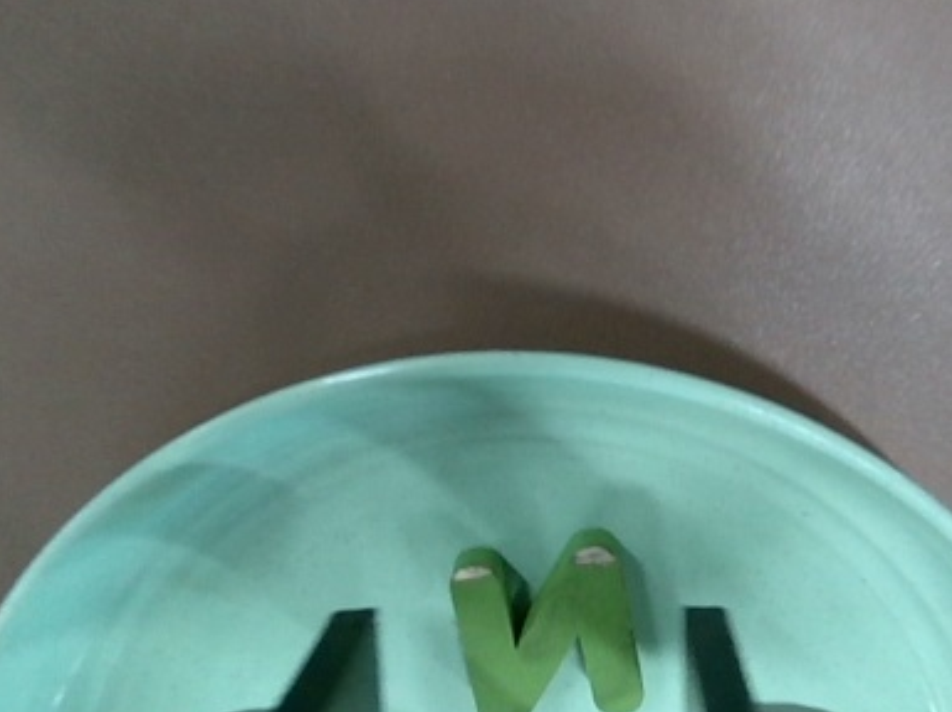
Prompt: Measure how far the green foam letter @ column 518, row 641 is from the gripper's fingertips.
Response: approx. 0.1 inches

